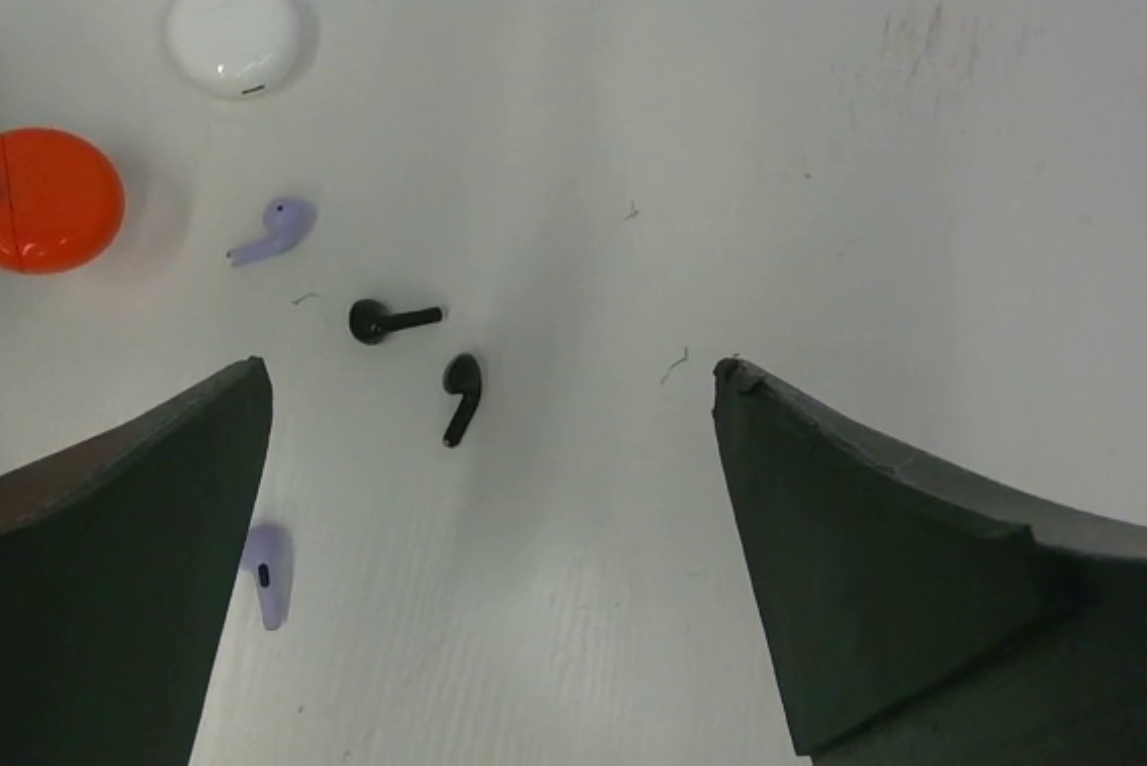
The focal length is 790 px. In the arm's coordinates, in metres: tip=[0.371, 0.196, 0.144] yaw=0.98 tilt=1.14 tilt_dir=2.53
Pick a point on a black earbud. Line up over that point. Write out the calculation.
Black earbud: pixel (463, 378)
Spot straight below the gripper: (478, 426)
Error right in the image ≈ -0.006 m
Error up in the image ≈ 0.016 m
Image right, in the arm's axes = (cos(yaw), sin(yaw)) = (cos(0.98), sin(0.98)) = (0.557, 0.830)
Image up, in the arm's axes = (-sin(yaw), cos(yaw)) = (-0.830, 0.557)
Move = error right × image right + error up × image up = -0.006 × (0.557, 0.830) + 0.016 × (-0.830, 0.557) = (-0.017, 0.004) m
New position = tip + move = (0.371, 0.196) + (-0.017, 0.004) = (0.354, 0.200) m
Distance to move = √((-0.017)² + 0.004²) = 0.017 m
Lined up to begin with (within 0.02 m)? 0.017 < 0.02, so yes
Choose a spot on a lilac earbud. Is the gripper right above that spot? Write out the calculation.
Lilac earbud: pixel (287, 217)
Spot straight below the gripper: (478, 426)
Error right in the image ≈ -0.067 m
Error up in the image ≈ 0.072 m
Image right, in the arm's axes = (cos(yaw), sin(yaw)) = (cos(0.98), sin(0.98)) = (0.557, 0.830)
Image up, in the arm's axes = (-sin(yaw), cos(yaw)) = (-0.830, 0.557)
Move = error right × image right + error up × image up = -0.067 × (0.557, 0.830) + 0.072 × (-0.830, 0.557) = (-0.097, -0.016) m
New position = tip + move = (0.371, 0.196) + (-0.097, -0.016) = (0.274, 0.180) m
Distance to move = √((-0.097)² + (-0.016)²) = 0.098 m
Lined up (within 0.02 m)? 0.098 ≥ 0.02, so no
